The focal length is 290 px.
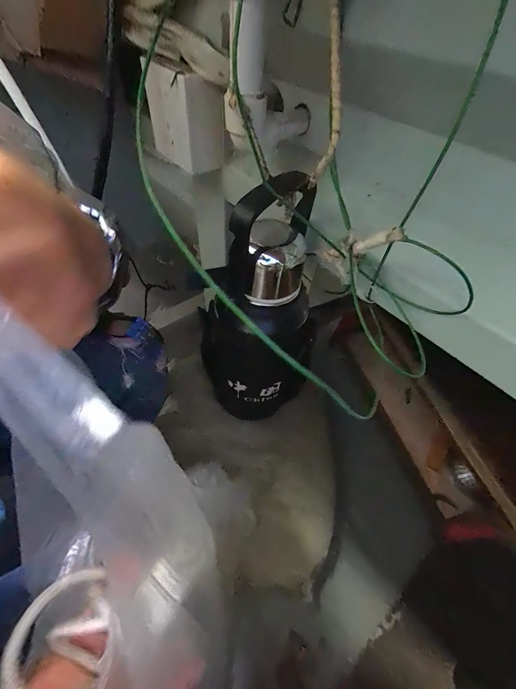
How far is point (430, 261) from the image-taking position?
22.2 centimetres

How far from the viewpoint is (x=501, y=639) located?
0.42m

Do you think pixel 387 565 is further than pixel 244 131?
Yes

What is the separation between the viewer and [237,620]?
44.7 centimetres

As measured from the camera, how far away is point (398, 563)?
1.602ft

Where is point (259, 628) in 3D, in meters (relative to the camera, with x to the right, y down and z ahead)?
(0.002, 0.436, 0.440)

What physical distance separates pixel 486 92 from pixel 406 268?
11.0cm

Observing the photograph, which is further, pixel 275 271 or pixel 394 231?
pixel 275 271

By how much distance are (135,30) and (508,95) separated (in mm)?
337

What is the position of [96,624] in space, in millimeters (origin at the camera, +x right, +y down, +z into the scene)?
(-100, 173, 177)

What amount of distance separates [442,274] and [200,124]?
289 millimetres

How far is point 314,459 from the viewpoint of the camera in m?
0.48

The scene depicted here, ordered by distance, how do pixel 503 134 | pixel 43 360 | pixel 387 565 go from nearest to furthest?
1. pixel 43 360
2. pixel 503 134
3. pixel 387 565

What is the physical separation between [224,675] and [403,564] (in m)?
0.32

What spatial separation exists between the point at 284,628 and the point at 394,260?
0.55 meters

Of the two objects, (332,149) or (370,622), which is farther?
(370,622)

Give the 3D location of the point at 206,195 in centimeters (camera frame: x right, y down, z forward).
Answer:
(-6.7, -19.6, 37.7)

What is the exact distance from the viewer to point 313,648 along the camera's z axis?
41.6 centimetres

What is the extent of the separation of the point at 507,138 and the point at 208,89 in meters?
0.26

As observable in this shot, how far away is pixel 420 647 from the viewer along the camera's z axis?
0.43 meters

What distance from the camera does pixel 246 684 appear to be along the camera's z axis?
1.284ft

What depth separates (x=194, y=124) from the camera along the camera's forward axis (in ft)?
1.02

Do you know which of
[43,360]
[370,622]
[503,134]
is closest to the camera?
[43,360]
